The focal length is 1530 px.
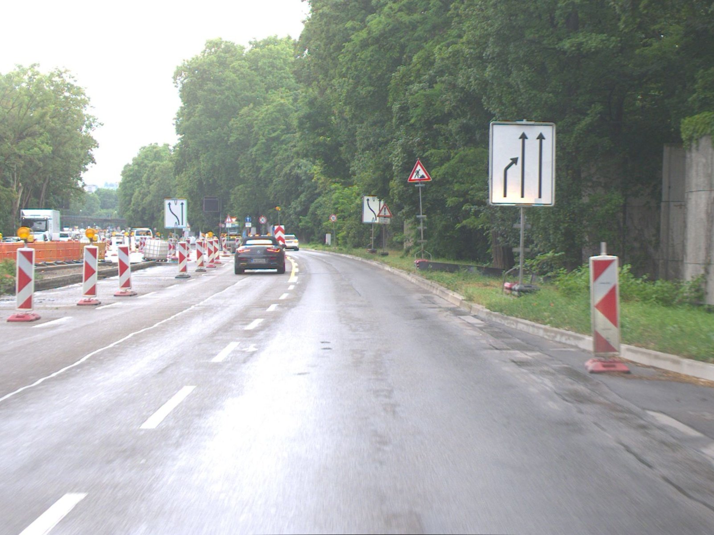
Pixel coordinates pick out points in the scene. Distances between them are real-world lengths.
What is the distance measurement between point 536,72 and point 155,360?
20341 mm

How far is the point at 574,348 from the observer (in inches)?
778

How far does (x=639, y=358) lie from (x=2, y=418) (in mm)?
8321

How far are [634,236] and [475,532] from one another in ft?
122

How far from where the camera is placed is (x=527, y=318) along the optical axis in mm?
24572

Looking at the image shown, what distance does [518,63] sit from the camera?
37.9m

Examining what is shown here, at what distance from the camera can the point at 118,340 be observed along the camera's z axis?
70.2 ft

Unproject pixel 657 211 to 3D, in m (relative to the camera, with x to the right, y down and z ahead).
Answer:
(8.67, -1.59, 43.95)

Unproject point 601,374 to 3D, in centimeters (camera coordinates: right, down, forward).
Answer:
(263, 115, 1643)

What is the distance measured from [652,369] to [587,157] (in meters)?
21.0

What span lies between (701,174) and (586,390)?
61.5 ft

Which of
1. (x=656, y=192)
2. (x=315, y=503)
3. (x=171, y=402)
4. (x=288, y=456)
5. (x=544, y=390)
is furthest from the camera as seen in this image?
(x=656, y=192)

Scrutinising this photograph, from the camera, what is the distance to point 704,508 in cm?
874

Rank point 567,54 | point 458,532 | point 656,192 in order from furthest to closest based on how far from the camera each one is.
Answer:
point 656,192 → point 567,54 → point 458,532

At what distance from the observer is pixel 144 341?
21147 millimetres

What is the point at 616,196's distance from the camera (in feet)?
122

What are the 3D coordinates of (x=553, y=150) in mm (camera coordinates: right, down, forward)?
(3803, -2260, 29571)

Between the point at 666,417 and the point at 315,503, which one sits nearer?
the point at 315,503

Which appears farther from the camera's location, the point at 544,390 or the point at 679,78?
the point at 679,78

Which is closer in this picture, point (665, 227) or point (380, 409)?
point (380, 409)

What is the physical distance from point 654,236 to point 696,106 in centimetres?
773

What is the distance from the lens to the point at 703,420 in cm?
1260

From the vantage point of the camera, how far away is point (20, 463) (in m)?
10.1
